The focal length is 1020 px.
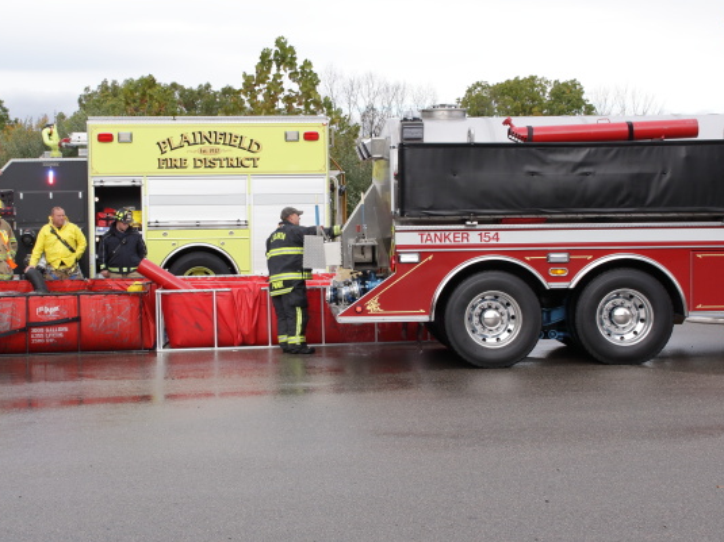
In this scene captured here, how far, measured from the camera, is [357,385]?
371 inches

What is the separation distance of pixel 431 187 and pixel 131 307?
4034 millimetres

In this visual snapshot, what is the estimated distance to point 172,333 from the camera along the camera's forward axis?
12.2 meters

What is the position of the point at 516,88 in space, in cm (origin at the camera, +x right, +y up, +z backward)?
(823, 975, -5401)

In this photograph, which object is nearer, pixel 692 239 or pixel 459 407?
pixel 459 407

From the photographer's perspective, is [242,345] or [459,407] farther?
[242,345]

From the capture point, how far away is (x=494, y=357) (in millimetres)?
10320

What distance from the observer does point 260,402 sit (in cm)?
860

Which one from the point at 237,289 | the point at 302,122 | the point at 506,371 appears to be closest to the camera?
the point at 506,371

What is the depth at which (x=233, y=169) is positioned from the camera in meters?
15.3

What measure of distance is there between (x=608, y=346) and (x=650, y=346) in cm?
44

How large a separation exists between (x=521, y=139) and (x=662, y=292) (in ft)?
7.01

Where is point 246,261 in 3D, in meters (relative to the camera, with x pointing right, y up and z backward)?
(-1.73, 0.14, -15.28)

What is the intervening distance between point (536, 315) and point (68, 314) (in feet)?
18.0

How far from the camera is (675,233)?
10.5 metres

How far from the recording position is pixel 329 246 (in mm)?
12563

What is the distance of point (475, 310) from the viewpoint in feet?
34.2

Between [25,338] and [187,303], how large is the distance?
194cm

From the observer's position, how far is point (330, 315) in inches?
493

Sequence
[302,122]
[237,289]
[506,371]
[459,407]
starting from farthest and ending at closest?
[302,122]
[237,289]
[506,371]
[459,407]

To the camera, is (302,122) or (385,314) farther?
(302,122)

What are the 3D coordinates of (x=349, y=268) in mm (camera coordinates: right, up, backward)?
(-146, 33, -12161)

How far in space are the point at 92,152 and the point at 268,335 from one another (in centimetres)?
469
